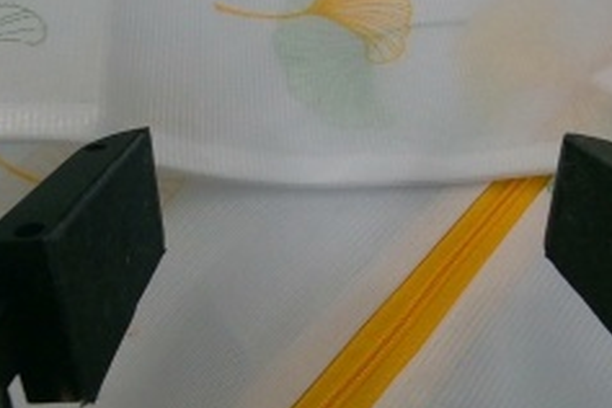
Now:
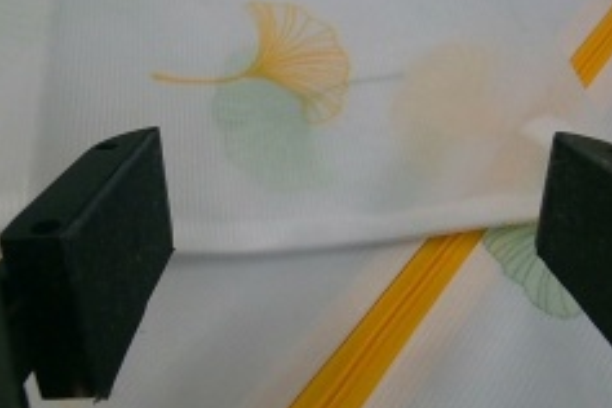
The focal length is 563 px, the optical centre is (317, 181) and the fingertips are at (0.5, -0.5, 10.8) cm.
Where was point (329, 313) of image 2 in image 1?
[383, 258]
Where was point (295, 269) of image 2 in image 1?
[356, 205]
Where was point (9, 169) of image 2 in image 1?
[79, 81]
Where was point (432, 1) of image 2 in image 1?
out of view
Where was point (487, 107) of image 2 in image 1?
[553, 56]
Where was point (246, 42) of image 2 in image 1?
out of view
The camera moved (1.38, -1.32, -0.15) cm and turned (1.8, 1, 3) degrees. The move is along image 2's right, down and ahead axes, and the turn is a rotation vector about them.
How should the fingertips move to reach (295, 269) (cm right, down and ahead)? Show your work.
Same point in image 1: (356, 205)
Lens distortion: small
With the camera's turn undone = (356, 205) rotated by (-1.8, -1, -3) degrees = (348, 221)
Disparity in x = 348 - 295 = 53 px
Pixels from centre = 348 - 317 = 31 px
Depth = (focal length × move right - pixels from centre × move ahead) / disparity = (563 × 1.38 - 31 × (-0.15)) / 53 = (776.94 - (-4.65)) / 53 = 781.59 / 53 = 14.7 cm
Right of the camera = (x - centre x) × depth / focal length = (295 - 317) × 14.7 / 563 = -0.6 cm
Down from the camera = (y - centre y) × depth / focal length = (269 - 181) × 14.7 / 563 = 2.3 cm
Offset = (right, down, depth) - fingertips = (-0.6, 2.3, 14.7) - (0.5, -0.5, 10.8) = (-1.1, 2.8, 3.9) cm
If I closed now, would that point be between the fingertips? no
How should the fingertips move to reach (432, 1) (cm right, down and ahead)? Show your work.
Same point in image 1: out of view, so can't triangulate
Depth ≈ 19.9 cm
Right of the camera = (x - centre x) × depth / focal length = (432 - 317) × 19.9 / 563 = 4.1 cm
Down from the camera = (y - centre y) × depth / focal length = (1 - 181) × 19.9 / 563 = -6.4 cm
Offset = (right, down, depth) - fingertips = (4.1, -6.4, 19.9) - (0.5, -0.5, 10.8) = (3.6, -5.9, 9.1) cm
If I closed now, would that point be between the fingertips? no
